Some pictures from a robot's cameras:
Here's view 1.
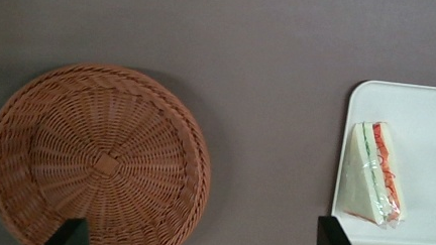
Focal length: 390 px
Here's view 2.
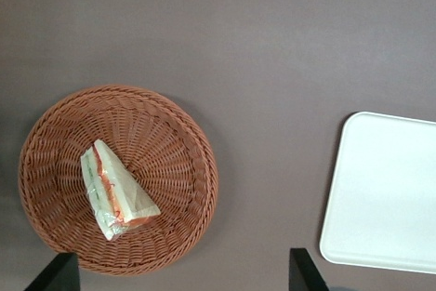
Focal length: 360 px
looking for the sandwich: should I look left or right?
left

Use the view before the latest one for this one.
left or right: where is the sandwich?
right

